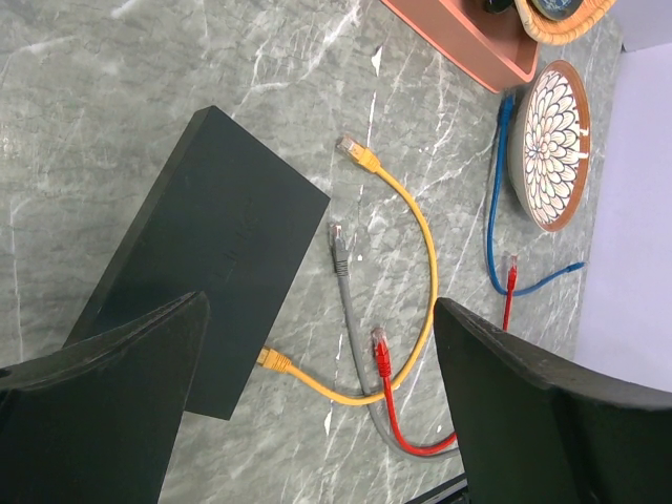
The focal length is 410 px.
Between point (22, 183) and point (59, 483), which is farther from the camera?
point (22, 183)

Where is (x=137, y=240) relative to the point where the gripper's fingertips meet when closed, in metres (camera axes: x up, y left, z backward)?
(0.025, 0.092, -0.054)

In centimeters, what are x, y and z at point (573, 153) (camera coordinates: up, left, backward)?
(14.0, -33.1, -56.4)

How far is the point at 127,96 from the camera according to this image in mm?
216

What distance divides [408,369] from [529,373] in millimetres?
334

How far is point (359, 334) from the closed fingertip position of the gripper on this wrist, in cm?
21.5

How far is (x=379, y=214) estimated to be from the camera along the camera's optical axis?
1.165ft

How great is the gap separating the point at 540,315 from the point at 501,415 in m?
0.595

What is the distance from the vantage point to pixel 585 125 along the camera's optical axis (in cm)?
55.4

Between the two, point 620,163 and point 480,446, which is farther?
point 620,163

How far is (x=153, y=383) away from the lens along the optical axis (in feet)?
0.354

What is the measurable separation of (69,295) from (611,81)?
2.826 ft

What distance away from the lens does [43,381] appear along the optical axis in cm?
7.0

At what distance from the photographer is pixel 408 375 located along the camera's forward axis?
41.1 cm

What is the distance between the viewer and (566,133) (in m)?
0.556

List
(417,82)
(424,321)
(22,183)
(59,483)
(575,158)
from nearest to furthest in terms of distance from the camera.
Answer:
(59,483), (22,183), (417,82), (424,321), (575,158)

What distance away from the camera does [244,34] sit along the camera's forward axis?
255 millimetres

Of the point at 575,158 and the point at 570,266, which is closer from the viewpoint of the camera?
the point at 575,158

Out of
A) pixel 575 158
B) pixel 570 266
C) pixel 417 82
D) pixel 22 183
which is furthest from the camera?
pixel 570 266

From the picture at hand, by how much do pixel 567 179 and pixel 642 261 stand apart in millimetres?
289

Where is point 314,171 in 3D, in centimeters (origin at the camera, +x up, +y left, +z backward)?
(6.1, 1.5, -30.4)

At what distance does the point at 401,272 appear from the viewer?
384 mm

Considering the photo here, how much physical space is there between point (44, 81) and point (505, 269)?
19.47 inches

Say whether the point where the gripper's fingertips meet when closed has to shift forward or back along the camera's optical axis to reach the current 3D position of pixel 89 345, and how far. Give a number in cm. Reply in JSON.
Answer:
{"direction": "back", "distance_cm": 5.6}

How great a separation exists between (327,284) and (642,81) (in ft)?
2.522

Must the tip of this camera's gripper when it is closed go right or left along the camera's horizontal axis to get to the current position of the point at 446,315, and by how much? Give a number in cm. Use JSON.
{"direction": "right", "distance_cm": 4.1}

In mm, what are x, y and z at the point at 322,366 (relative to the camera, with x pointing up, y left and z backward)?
(-91, 9, -332)
